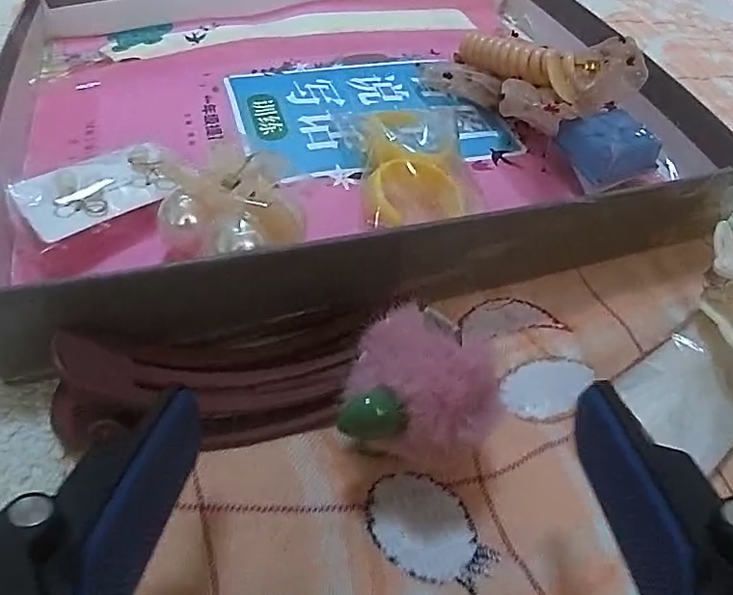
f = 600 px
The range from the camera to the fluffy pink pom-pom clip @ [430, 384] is 12.5 centimetres.
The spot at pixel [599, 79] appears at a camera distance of 23.7 centimetres.
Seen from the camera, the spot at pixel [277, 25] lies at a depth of 30.5 centimetres.
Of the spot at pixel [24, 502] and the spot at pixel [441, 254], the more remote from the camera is the spot at pixel [441, 254].
